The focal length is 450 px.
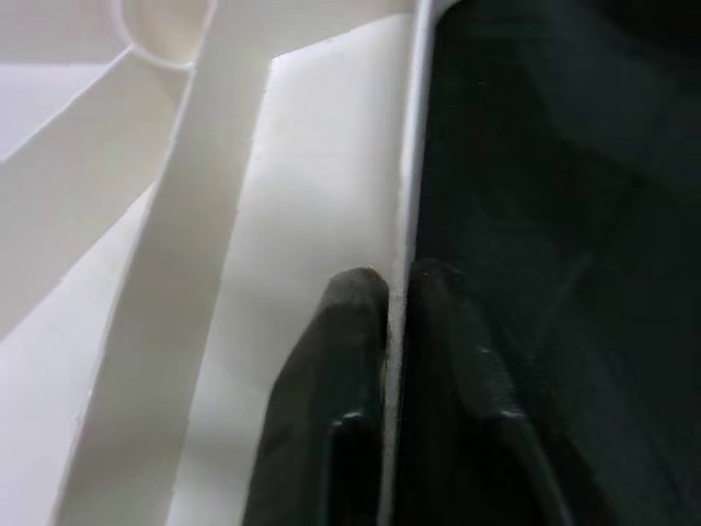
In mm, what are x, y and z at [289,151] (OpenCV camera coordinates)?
(-23, -39, 161)

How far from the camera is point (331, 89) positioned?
6.48 inches

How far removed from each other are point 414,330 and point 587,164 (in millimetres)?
87

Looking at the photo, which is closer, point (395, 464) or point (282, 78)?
point (395, 464)

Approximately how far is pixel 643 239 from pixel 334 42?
0.12 meters

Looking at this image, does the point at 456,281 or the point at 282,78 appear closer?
the point at 456,281

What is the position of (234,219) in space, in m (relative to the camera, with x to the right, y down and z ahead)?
(-0.041, -0.014, 0.153)

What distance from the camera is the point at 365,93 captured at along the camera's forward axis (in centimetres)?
16.0

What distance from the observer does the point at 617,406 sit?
9.8 centimetres

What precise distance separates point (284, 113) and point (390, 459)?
0.436 ft

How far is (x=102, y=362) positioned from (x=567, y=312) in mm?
111

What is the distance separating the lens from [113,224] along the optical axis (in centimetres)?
15.7

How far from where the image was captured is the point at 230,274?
5.69 inches

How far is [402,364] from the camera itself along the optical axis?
7.6 cm

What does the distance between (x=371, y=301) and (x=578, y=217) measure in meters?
0.08

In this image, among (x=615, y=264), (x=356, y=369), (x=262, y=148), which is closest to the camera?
(x=356, y=369)

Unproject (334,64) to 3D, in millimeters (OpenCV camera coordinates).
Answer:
(-7, -73, 167)

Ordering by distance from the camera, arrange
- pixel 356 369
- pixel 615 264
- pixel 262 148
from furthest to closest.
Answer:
1. pixel 262 148
2. pixel 615 264
3. pixel 356 369

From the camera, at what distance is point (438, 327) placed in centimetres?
6.8

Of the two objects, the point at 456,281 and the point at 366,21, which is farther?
the point at 366,21

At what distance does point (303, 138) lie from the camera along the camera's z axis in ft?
0.53

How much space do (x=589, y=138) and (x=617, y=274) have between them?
4.4cm

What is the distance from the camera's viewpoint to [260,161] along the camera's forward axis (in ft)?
0.53
